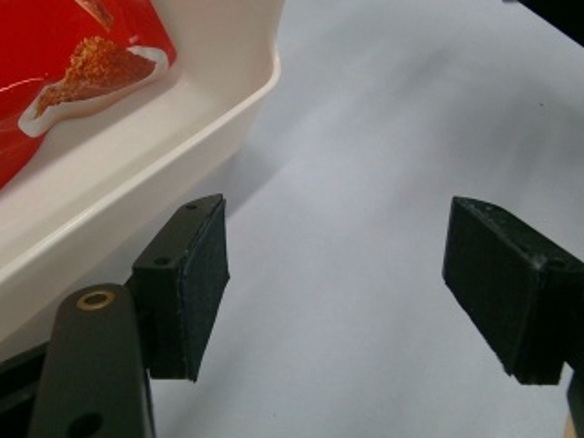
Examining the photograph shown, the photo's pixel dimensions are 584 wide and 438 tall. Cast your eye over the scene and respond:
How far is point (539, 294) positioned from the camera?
0.072m

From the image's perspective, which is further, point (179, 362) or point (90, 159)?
point (90, 159)

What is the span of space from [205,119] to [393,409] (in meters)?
0.162

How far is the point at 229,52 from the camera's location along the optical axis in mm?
182

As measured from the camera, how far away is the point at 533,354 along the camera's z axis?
0.248ft

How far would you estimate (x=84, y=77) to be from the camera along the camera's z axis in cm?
16.9

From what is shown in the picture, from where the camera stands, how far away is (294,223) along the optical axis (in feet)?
0.626

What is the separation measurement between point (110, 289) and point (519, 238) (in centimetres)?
8.2

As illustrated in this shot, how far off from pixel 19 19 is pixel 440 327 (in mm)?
218

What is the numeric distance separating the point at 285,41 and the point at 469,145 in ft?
0.460

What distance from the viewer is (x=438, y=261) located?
0.676ft

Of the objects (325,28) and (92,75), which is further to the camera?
(325,28)

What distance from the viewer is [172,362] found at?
3.07 inches

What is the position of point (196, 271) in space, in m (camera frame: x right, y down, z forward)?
(-0.020, 0.011, 0.082)

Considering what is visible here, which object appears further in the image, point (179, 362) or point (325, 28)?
point (325, 28)

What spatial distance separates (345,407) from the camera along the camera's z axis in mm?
156

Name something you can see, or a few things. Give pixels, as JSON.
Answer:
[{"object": "tray", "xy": [148, 165]}]

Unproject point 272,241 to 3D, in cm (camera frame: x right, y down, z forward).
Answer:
(-0.9, 1.0, 18.2)
